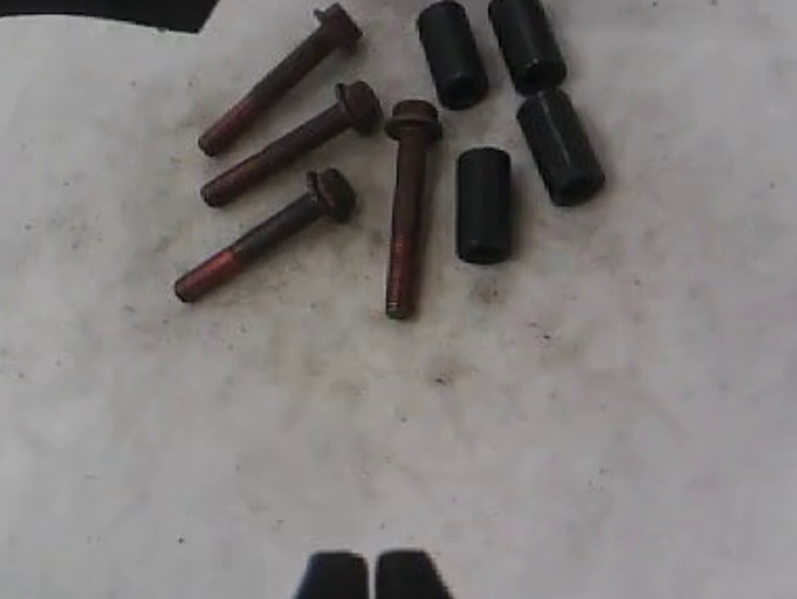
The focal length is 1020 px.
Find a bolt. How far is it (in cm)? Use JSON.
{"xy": [339, 32], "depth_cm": 37.0}
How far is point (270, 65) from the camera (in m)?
0.395
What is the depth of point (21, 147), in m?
0.434
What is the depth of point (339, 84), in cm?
35.7
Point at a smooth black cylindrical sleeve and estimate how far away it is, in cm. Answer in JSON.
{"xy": [547, 115], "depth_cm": 32.1}
